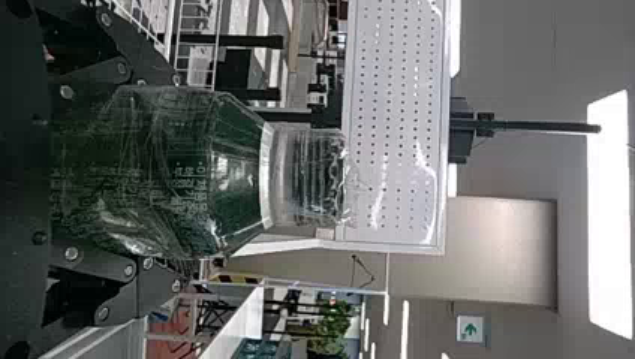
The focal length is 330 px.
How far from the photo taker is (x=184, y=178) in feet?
0.305

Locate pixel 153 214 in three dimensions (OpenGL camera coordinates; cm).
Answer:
(-5.1, -1.1, -9.7)

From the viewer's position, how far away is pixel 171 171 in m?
0.093

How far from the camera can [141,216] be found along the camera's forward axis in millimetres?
98

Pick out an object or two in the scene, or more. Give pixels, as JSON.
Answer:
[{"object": "clear bottle", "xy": [232, 175]}]

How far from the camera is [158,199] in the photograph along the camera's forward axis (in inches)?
3.76

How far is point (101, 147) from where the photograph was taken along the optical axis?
0.321 feet

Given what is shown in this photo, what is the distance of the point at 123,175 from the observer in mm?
96

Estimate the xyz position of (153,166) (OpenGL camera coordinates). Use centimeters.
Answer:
(-4.9, 0.3, -9.5)

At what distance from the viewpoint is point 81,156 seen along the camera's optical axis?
0.098 metres

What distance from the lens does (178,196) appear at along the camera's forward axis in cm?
9.4
